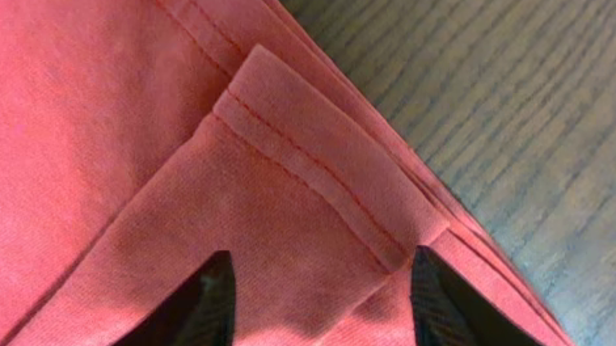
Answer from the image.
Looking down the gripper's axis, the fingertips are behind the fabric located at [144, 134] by 28 millimetres.
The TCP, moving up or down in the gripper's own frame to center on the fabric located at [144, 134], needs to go 23 millimetres up.
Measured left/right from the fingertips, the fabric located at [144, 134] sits 46 millimetres left.
